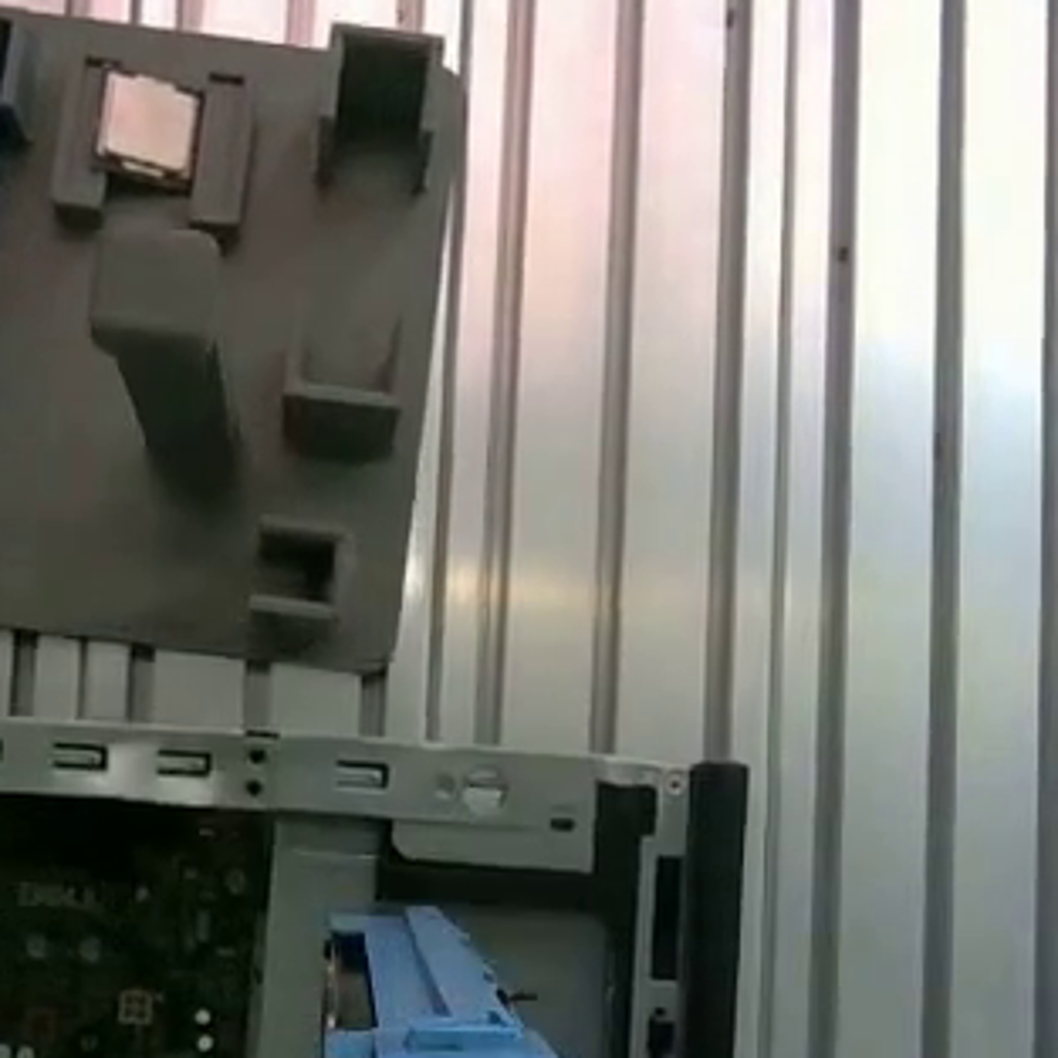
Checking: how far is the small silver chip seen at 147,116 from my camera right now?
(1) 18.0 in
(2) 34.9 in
(1) 18.0 in
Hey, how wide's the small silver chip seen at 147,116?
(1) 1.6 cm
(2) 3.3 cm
(2) 3.3 cm
